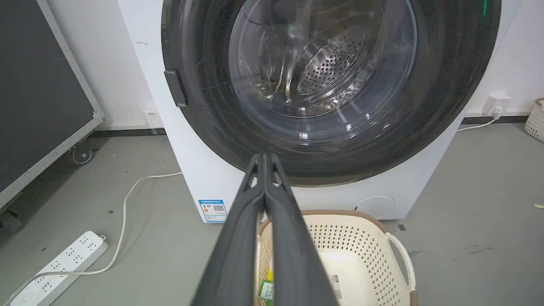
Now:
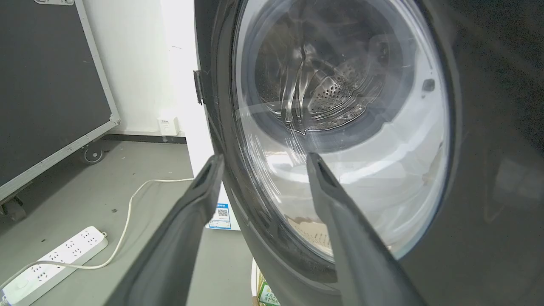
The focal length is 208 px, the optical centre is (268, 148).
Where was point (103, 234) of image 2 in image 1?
[102, 238]
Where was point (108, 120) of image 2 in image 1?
[91, 118]
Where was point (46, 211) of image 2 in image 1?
[42, 218]
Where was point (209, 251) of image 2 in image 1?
[210, 246]
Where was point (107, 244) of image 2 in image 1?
[107, 247]
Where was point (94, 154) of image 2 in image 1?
[83, 155]
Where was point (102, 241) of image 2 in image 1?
[102, 245]
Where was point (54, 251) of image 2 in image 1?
[55, 260]
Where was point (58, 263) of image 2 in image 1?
[61, 272]
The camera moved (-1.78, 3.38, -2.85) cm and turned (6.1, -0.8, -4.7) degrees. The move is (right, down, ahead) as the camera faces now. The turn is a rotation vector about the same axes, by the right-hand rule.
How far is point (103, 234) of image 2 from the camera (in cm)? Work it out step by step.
Match in image 1: (102, 238)
Lens distortion: small
Corrected for the turn = (102, 238) rotated by (-6.1, 0.8, 4.7) degrees = (91, 250)
Shift in y = 250 - 234 = 16 px
Pixels from centre = 250 - 148 = 102 px
Depth = (focal length × move down - pixels from centre × move ahead) / shift = (208 × 3.38 - 102 × (-2.85)) / 16 = (703.04 - (-290.7)) / 16 = 993.74 / 16 = 62.1 cm
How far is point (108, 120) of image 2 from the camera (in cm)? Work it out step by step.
Match in image 1: (91, 118)
Lens distortion: small
Corrected for the turn = (91, 118) rotated by (-6.1, 0.8, 4.7) degrees = (100, 127)
Shift in x = 100 - 108 = -8 px, too small to triangulate
Estimated depth ≈ 98.8 cm
